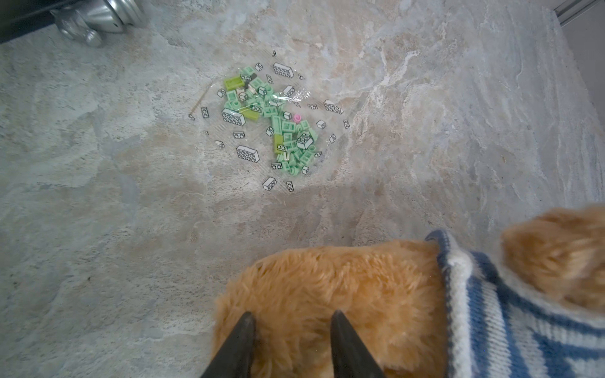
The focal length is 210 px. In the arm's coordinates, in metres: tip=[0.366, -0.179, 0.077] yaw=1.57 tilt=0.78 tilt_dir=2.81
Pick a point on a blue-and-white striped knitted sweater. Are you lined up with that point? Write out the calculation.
Blue-and-white striped knitted sweater: pixel (513, 335)
Going straight down, the gripper lands at: (290, 323)
Gap right in the picture: about 0.098 m
Gap up in the picture: about -0.006 m
Picture right, in the arm's axes = (cos(yaw), sin(yaw)) = (cos(1.57), sin(1.57)) = (0.001, 1.000)
Picture up, in the arm's axes = (-sin(yaw), cos(yaw)) = (-1.000, 0.001)
Move = gap right * picture right + gap up * picture up = 0.098 * (0.001, 1.000) + (-0.006) * (-1.000, 0.001) = (0.006, 0.098) m
New position = tip + move = (0.366, -0.179) + (0.006, 0.098) = (0.372, -0.081) m
Length of the move = sqrt(0.006^2 + 0.098^2) = 0.098 m
Lined up (within 0.02 m)? 0.098 >= 0.02, so no
